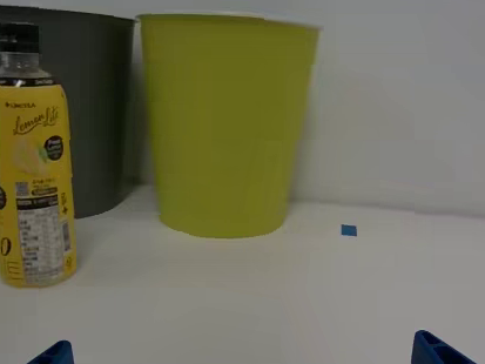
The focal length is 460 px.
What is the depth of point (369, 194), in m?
0.658
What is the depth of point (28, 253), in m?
0.369
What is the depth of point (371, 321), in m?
0.369
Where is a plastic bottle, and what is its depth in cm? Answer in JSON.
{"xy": [29, 170], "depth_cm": 34.7}
